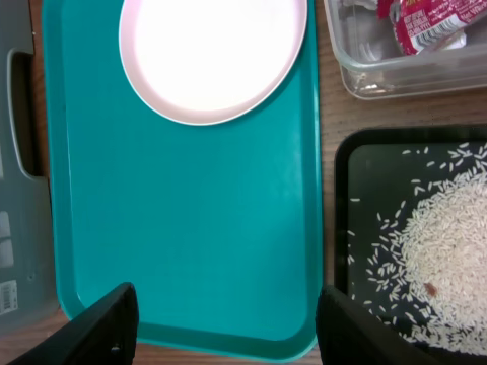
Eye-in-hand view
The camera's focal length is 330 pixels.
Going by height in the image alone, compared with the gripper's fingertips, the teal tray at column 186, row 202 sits higher.
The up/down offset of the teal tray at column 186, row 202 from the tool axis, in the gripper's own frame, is 9 centimeters down.
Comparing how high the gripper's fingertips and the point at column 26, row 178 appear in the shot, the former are lower.
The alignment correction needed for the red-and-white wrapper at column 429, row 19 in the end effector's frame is 13 centimeters right and 8 centimeters up.
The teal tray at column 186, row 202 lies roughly 25 centimeters from the fingertips.
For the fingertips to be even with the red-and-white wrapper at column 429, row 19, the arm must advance 17 centimeters.
